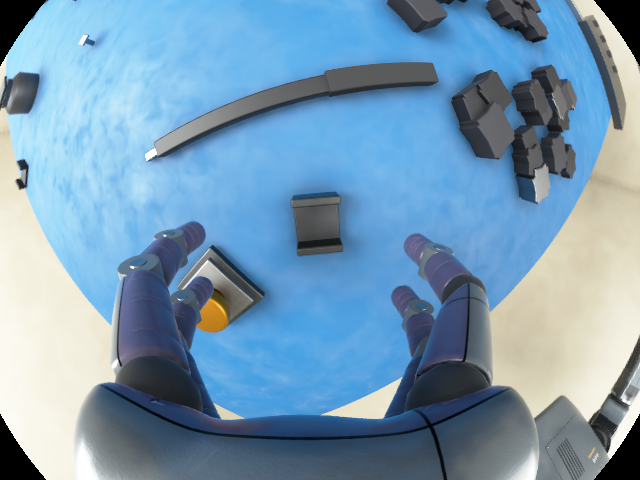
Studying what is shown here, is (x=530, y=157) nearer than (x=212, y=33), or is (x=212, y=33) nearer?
(x=212, y=33)

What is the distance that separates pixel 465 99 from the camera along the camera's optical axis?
5.93 inches

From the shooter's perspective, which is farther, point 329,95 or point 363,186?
point 363,186

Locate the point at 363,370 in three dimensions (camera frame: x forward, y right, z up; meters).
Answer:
(0.300, 0.069, -0.206)

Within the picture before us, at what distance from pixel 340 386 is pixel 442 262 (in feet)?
1.047

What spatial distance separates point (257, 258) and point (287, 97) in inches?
6.24

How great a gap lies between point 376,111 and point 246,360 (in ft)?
1.165

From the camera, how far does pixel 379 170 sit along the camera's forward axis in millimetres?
197

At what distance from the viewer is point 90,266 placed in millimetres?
212

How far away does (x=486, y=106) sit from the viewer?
0.492 ft

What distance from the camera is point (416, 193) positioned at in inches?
8.15

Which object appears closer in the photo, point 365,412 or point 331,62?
point 331,62

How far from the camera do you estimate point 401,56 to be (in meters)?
0.155

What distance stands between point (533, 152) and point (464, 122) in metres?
0.115

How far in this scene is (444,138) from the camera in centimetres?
18.7

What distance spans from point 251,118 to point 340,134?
3.29 inches

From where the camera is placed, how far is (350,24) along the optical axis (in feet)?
0.461

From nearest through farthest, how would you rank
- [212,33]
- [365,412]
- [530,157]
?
[212,33], [530,157], [365,412]

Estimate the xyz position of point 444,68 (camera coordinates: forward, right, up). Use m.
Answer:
(0.158, 0.134, 0.185)

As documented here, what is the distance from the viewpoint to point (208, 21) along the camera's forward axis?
125 mm

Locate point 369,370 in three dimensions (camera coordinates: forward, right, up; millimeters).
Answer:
(302, 79, -208)

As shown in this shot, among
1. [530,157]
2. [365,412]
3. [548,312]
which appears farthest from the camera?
[365,412]

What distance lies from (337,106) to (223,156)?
116 millimetres
